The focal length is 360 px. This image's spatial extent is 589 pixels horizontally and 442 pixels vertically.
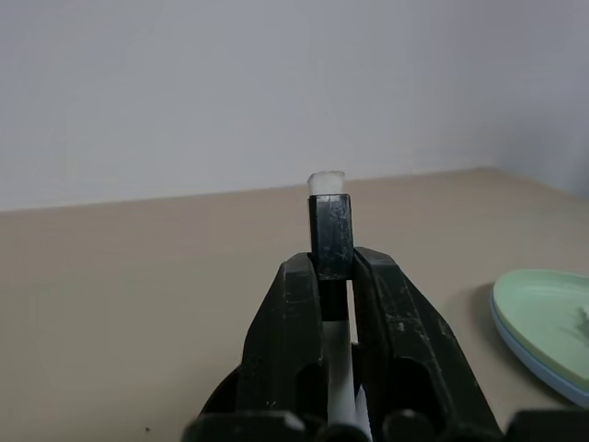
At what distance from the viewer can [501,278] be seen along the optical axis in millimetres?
354

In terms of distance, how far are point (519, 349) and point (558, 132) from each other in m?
0.818

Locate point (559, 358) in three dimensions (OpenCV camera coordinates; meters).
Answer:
(0.212, 0.110, 0.291)

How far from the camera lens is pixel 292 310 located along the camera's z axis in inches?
2.78

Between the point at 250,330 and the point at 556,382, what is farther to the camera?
the point at 556,382

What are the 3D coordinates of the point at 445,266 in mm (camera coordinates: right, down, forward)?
(175, 51, 426)

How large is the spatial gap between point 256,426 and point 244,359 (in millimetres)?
15

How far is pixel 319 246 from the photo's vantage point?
99 millimetres

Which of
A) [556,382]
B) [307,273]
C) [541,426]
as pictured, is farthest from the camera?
[556,382]

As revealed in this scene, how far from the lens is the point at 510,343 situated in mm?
282

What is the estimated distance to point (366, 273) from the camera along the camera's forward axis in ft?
0.273

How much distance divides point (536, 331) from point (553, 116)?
0.736 metres

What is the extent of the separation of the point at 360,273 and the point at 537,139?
38.02 inches

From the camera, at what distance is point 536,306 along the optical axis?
0.354 metres

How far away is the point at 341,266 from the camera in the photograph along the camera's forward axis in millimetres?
98

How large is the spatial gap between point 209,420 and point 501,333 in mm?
310

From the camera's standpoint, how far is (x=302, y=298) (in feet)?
0.243

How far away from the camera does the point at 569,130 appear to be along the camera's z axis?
87.7cm

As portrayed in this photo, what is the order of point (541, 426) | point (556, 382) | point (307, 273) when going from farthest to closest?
point (556, 382) > point (307, 273) > point (541, 426)

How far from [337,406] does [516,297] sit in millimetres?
338

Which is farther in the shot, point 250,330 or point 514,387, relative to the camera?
point 514,387

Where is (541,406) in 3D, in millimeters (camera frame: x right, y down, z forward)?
(174, 131, 257)

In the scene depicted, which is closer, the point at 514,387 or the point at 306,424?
the point at 306,424
